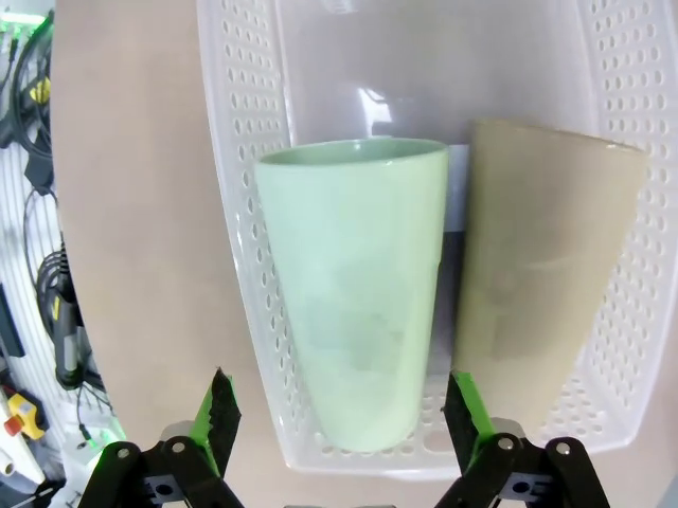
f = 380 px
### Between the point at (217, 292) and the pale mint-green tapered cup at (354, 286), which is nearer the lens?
It's the pale mint-green tapered cup at (354, 286).

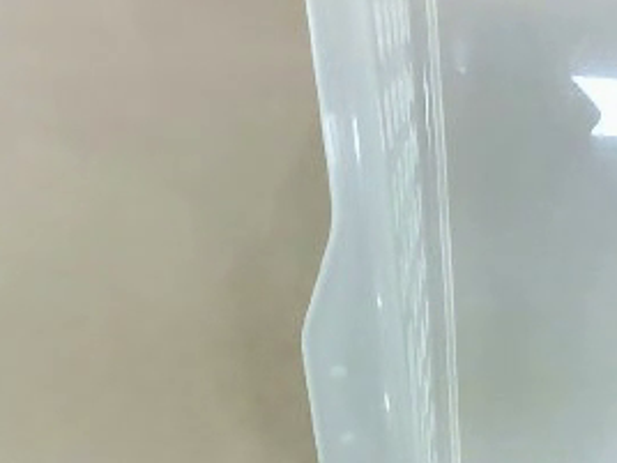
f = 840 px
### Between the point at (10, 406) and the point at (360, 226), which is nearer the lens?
It's the point at (360, 226).

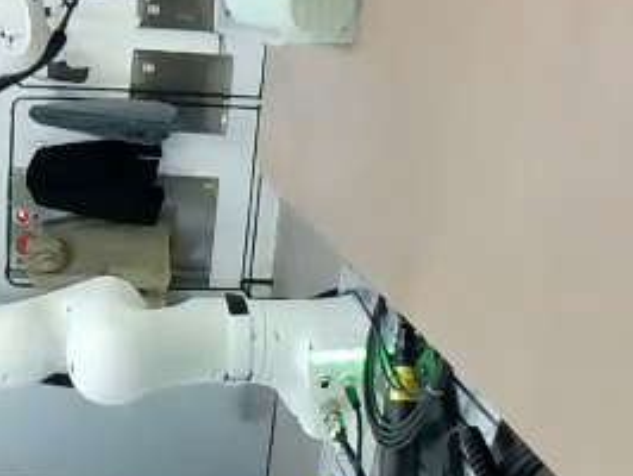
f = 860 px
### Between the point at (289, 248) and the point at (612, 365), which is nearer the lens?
It's the point at (612, 365).

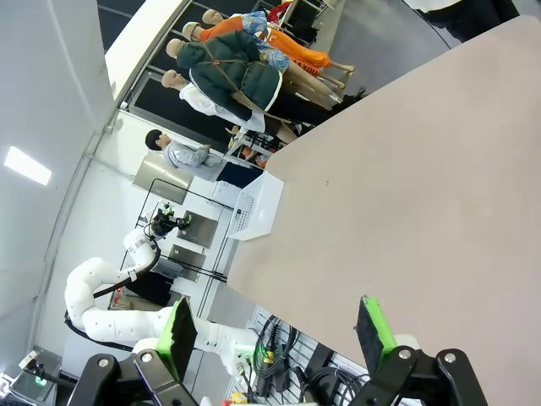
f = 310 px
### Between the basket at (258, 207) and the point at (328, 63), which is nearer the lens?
It's the basket at (258, 207).

